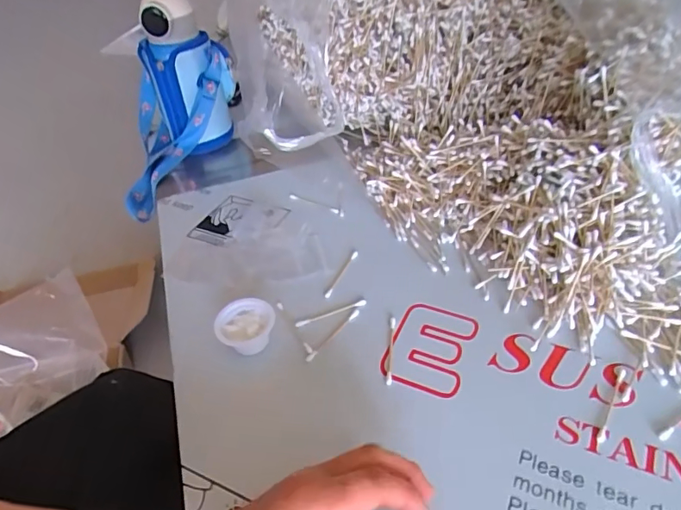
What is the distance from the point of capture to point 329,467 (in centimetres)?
29.8

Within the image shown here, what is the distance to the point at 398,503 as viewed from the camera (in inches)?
11.33

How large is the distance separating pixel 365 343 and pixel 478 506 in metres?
0.162

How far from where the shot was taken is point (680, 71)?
17.49 inches

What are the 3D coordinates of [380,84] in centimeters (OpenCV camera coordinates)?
(5.2, -21.9, 63.9)

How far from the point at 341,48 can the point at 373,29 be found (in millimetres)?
49

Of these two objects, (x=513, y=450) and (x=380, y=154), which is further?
(x=380, y=154)

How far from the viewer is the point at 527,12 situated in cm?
63.1

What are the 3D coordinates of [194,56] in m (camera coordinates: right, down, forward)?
(-0.196, -0.267, 0.666)

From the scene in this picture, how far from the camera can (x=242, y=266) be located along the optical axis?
54.0cm

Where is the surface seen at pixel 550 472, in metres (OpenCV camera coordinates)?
(0.152, 0.158, 0.360)

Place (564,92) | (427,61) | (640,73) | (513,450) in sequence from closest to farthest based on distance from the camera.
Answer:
(513,450) → (640,73) → (564,92) → (427,61)

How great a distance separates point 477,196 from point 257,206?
10.58 inches

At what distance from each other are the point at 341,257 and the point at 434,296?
11.2cm

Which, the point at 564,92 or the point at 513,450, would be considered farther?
the point at 564,92

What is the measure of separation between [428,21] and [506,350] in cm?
42.8

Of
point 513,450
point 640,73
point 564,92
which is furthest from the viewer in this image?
point 564,92

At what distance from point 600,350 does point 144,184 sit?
61.5cm

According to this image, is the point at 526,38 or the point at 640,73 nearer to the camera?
the point at 640,73

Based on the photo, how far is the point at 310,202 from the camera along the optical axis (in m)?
0.620

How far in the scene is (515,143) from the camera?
21.65 inches

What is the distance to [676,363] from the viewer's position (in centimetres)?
41.0

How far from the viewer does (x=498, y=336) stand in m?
0.452
